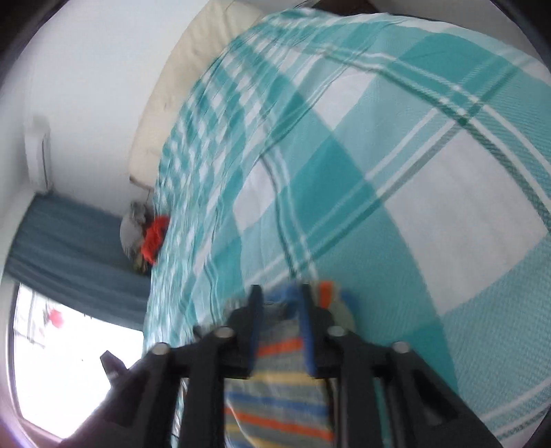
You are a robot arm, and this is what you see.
<question>Please tell me the depth of pixel [277, 154] as seen from the camera. Measure in millimetres. A rough figure will do.</question>
<answer>247</answer>
<question>need distance pixel [238, 207] to pixel [204, 368]
Measure in millimetres. A rough figure will do.</question>
<answer>250</answer>
<question>Depth estimate for pixel [284, 80], please. Measure in millimetres. A rough figure will do.</question>
<answer>347</answer>
<question>Pixel [198, 322] is how far from pixel [277, 154] (millimetres)? A rough figure will do.</question>
<answer>288</answer>
<question>What depth would a depth sensor at the camera report for pixel [106, 270] (millimetres)? A rough figure will do.</question>
<answer>1536</answer>
<question>What distance is pixel [198, 322] from the camera at (millimetres)? A rough figure will do.</question>
<answer>316</answer>
